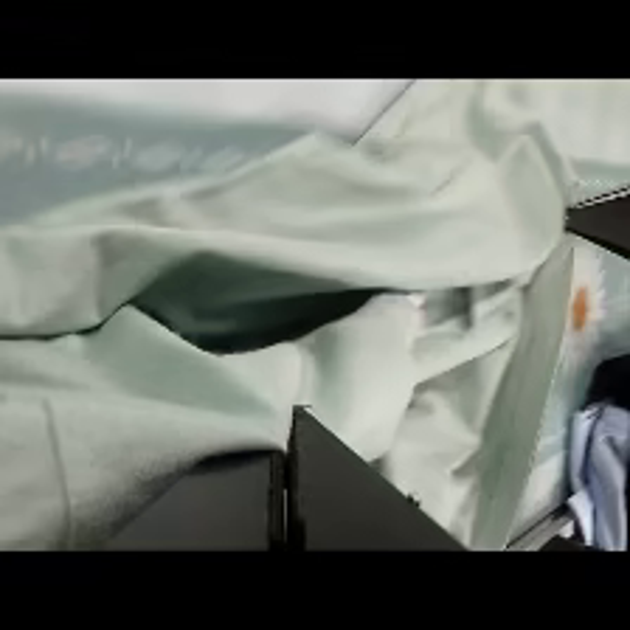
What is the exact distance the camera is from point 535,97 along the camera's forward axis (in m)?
0.494

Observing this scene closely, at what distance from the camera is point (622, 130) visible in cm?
62.5

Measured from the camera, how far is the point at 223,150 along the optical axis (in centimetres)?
29.9

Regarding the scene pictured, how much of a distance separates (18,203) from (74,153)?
2.9cm

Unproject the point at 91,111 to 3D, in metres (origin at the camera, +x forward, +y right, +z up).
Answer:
(0.252, -0.076, 0.080)

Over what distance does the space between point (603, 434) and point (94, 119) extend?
56.7cm

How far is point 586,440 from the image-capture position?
640 millimetres

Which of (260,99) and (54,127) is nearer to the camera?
(54,127)

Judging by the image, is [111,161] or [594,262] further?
[594,262]

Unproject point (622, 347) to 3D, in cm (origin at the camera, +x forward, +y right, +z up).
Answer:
(72.6, 35.4, -2.3)

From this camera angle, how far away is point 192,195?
284 mm

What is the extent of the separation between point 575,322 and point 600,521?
19.9cm

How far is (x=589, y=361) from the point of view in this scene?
660mm

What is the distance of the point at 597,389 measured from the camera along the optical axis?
67.4 cm

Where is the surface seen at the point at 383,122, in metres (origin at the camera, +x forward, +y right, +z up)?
(0.375, 0.050, 0.113)

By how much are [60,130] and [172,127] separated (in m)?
0.050

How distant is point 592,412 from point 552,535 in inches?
4.90

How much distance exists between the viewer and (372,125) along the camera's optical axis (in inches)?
14.59

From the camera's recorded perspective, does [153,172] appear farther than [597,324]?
No

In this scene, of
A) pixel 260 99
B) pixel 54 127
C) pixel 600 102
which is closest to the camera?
pixel 54 127

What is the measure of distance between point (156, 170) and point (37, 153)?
0.162ft

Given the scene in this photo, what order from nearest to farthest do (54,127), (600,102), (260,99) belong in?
1. (54,127)
2. (260,99)
3. (600,102)

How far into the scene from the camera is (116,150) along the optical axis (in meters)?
0.262
